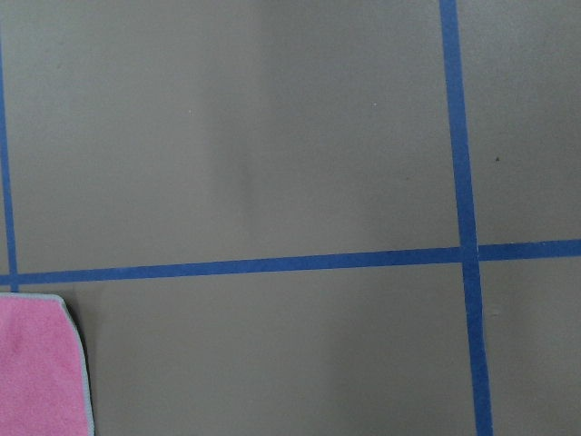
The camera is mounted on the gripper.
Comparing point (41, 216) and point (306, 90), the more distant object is point (41, 216).
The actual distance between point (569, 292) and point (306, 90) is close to 21.2 centimeters.
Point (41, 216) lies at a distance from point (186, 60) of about 19.7 centimeters.
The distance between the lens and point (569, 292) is 24.9 centimeters.
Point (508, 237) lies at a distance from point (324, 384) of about 15.9 centimeters.
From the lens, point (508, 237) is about 25.9 centimeters away.
